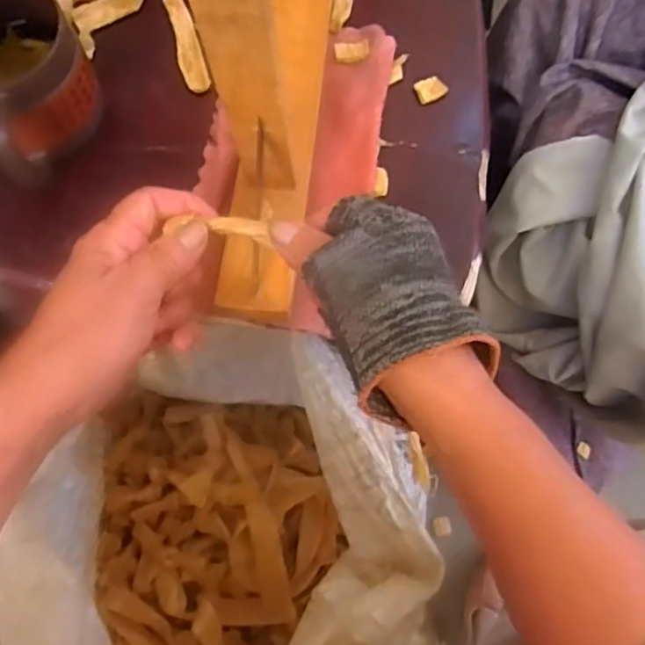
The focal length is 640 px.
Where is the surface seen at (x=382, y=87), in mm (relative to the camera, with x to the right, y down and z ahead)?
(43, -166, 450)

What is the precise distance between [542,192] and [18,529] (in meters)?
0.466

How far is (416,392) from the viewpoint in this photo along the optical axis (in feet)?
0.906

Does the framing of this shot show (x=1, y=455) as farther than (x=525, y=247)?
No

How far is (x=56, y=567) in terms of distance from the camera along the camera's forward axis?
15.78 inches

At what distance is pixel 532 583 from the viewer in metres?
0.261

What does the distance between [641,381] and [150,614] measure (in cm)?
46.0

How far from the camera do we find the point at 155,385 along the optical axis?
0.528m

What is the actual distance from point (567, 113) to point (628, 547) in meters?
0.392

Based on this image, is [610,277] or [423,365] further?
[610,277]

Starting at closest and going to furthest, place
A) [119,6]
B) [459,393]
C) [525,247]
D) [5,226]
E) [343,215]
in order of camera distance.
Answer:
1. [459,393]
2. [343,215]
3. [5,226]
4. [119,6]
5. [525,247]

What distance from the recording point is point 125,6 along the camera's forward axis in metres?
0.485

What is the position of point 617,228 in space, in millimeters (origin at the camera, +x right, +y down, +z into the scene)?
(230, -74, 496)

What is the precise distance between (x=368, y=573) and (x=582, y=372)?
0.265m

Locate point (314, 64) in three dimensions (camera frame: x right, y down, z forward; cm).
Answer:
(-0.6, -17.8, 44.0)

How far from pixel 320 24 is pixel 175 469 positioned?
0.384 m

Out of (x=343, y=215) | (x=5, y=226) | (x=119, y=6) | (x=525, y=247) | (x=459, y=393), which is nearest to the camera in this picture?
(x=459, y=393)

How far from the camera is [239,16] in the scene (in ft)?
0.907

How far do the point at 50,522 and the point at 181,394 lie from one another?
0.144m

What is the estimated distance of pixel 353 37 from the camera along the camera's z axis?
47.2cm

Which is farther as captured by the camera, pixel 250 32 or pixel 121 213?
pixel 121 213

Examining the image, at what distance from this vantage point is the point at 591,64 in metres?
0.541

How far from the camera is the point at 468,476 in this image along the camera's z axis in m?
0.275
